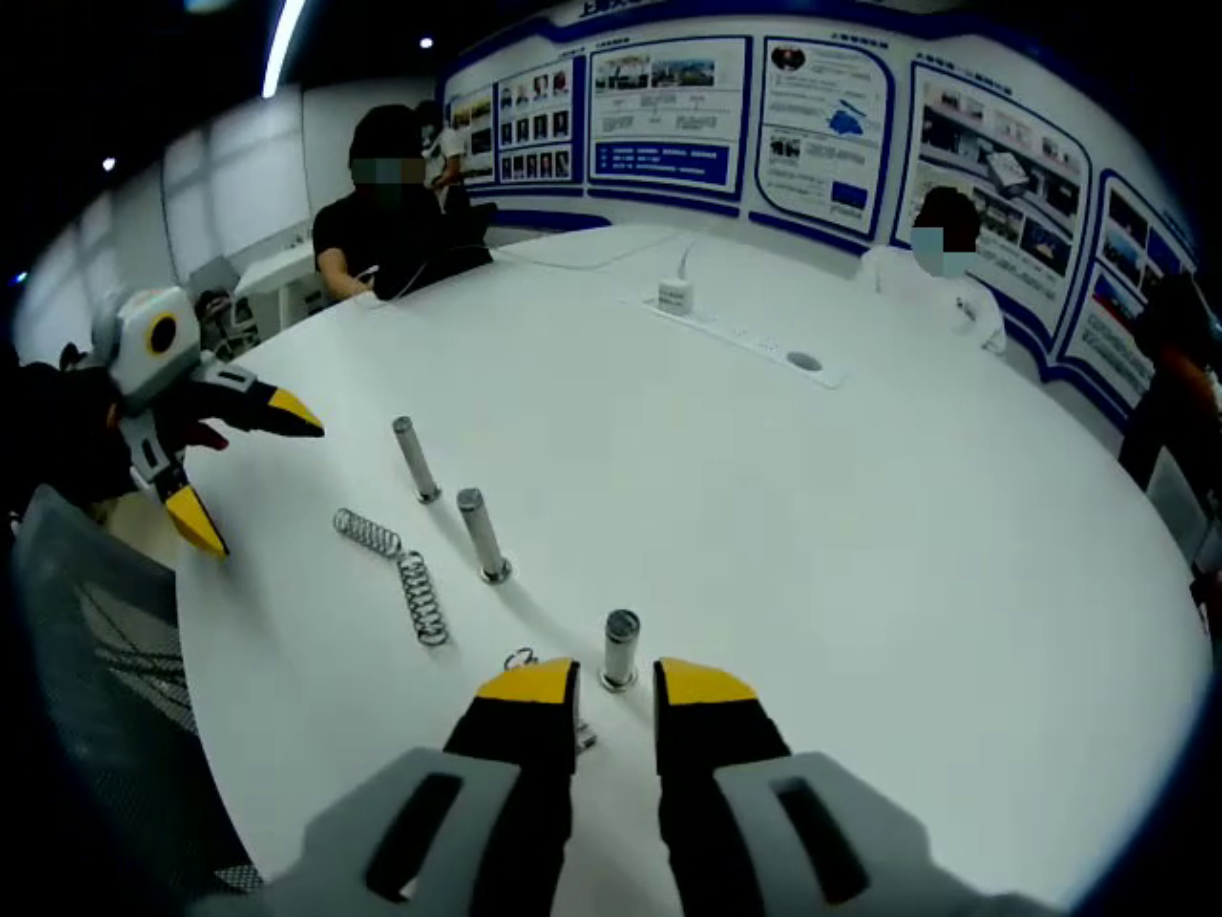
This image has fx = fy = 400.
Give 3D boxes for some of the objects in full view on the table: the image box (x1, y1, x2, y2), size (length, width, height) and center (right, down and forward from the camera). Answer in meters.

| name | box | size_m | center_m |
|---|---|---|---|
| silver metal pin | [600, 609, 642, 693] | [0.012, 0.010, 0.058] | [0.003, 0.075, 0.137] |
| silver metal pin | [456, 487, 512, 585] | [0.012, 0.010, 0.057] | [-0.057, 0.038, 0.177] |

